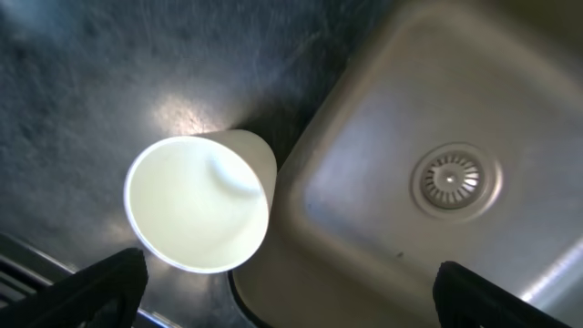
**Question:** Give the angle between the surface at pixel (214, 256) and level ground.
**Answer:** 85°

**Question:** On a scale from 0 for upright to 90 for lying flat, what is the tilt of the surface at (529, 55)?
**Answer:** 62°

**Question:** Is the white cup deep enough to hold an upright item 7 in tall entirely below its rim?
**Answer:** No

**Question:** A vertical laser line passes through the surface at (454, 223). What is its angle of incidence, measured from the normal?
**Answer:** 4°

